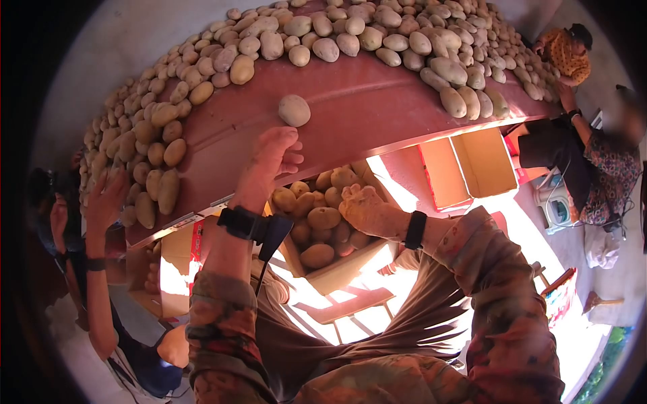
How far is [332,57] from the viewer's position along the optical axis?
38.0cm

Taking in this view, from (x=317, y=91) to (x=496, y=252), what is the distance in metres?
0.44

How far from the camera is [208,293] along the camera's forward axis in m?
0.19

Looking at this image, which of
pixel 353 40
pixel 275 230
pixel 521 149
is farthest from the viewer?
pixel 521 149

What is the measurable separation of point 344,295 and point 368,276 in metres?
0.11

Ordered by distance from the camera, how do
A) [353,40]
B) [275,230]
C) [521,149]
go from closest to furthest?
[275,230]
[353,40]
[521,149]

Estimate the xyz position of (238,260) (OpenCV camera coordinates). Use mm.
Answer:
(-126, 63, 225)

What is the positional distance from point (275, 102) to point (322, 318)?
26.78 inches

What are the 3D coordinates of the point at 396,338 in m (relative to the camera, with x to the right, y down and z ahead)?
(0.105, 0.249, 0.331)

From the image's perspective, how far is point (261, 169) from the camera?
9.36 inches

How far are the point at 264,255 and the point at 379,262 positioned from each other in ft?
1.65

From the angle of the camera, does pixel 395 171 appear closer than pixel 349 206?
No

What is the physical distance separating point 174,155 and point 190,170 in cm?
5.1

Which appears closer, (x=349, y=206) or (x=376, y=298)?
(x=349, y=206)

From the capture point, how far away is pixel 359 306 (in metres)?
0.69

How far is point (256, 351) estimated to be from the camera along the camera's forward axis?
0.22 meters

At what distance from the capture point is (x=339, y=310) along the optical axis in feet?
2.23

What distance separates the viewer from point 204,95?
0.36 metres

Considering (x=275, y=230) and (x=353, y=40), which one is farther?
(x=353, y=40)

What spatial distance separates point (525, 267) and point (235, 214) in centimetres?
37.0

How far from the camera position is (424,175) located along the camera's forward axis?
779 millimetres

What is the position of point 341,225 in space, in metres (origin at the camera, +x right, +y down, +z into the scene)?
(0.000, 0.045, 0.538)

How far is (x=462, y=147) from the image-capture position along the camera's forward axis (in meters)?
0.83
